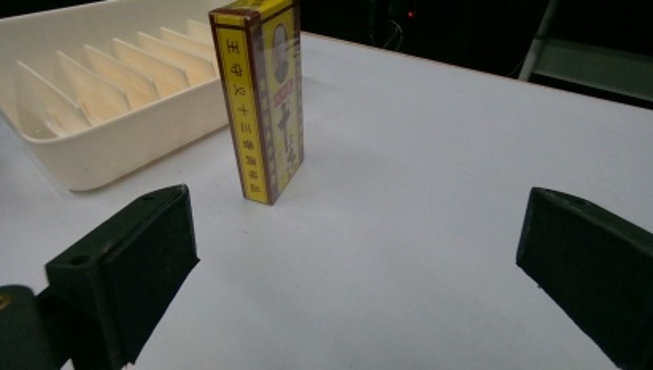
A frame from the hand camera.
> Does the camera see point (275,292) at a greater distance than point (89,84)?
No
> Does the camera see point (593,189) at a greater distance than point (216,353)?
Yes
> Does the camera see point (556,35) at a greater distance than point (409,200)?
Yes
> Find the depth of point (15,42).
27.9 cm
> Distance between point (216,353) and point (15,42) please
30.5 cm
